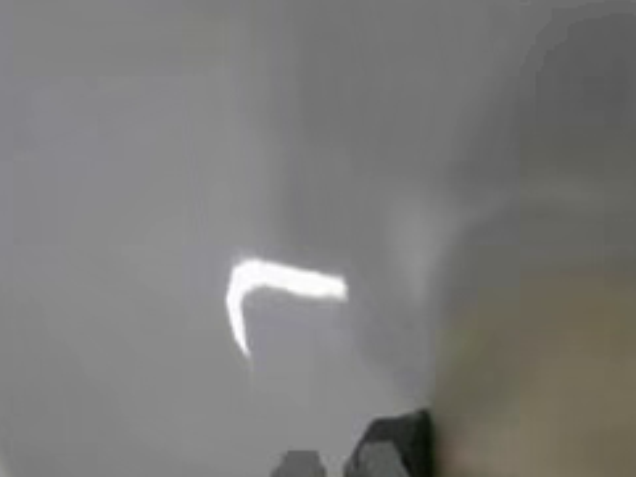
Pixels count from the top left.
[INFO] sensor-to-plate @ (96, 135) distance (centimetres): 24
[INFO] sensor-to-pixel (436, 125) distance (centimetres): 23
[INFO] sensor-to-pixel (233, 280) distance (centimetres): 25
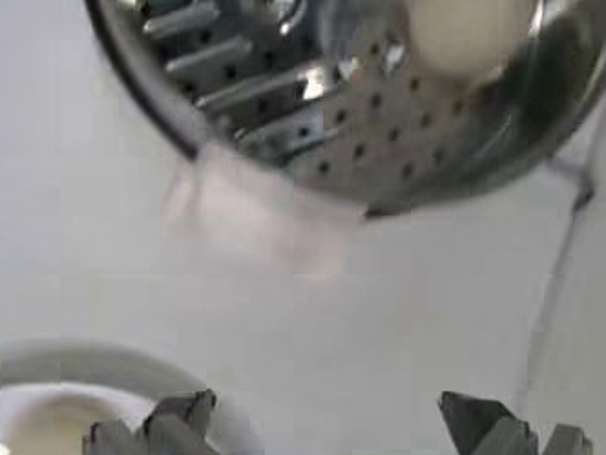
[INFO] sensor-to-pixel (484, 214) distance (centimetres): 52
[INFO] sensor-to-pixel (157, 22) distance (centimetres): 32
[INFO] sensor-to-pixel (261, 311) distance (centimetres): 46
